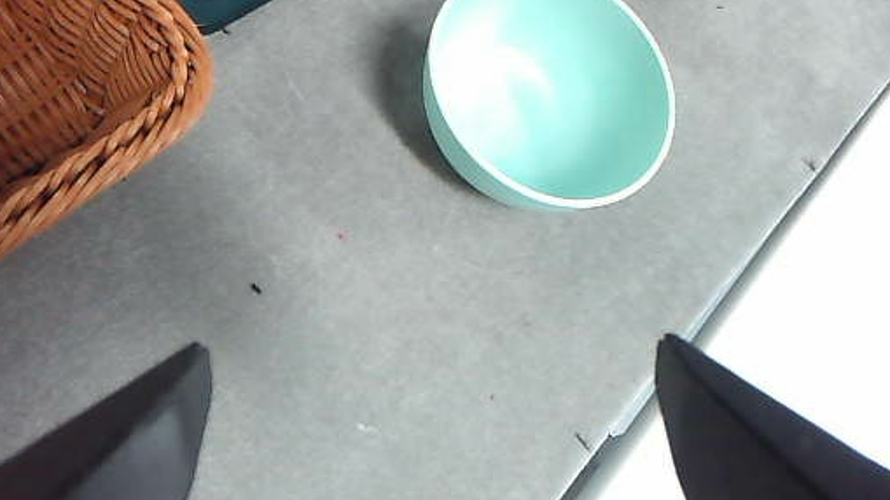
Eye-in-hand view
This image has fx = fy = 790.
The gripper must shift which way to line up with the wicker basket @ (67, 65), left or right? Use a full sentence. Horizontally, the wicker basket is offset from the gripper to the left.
The gripper must shift which way to line up with the bowl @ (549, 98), left or right? Use a full sentence. Horizontally, the bowl is offset from the gripper to the right.
gripper pushed 12 centimetres where it points... still short of the wicker basket? yes
If the hand keeps moving straight where it points, how far until the fingertips are level with the bowl? (in centimetres) Use a full sentence. Along the tool axis, the bowl sits beyond the tool tip by 29.8 centimetres.
